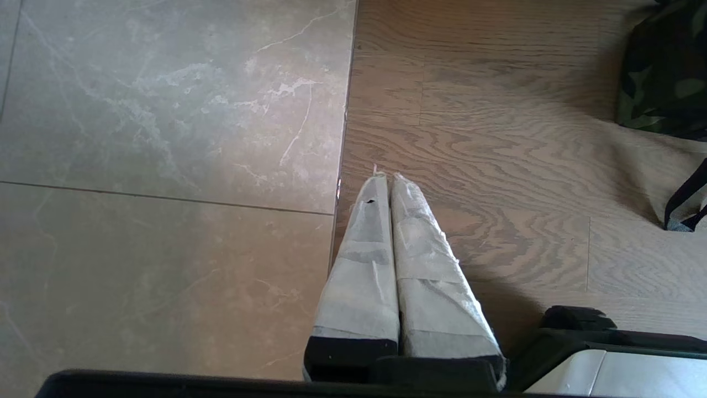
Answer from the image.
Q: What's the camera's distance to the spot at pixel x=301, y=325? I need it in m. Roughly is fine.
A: 0.59 metres.
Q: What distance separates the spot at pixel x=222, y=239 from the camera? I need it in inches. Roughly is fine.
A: 24 inches.
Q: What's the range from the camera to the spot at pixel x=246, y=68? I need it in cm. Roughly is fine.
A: 63 centimetres.
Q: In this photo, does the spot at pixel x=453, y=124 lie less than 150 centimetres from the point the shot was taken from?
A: Yes.
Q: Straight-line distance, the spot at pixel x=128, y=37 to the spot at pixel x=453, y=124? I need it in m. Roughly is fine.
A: 0.60 metres.
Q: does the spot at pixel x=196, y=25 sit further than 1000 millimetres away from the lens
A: No.
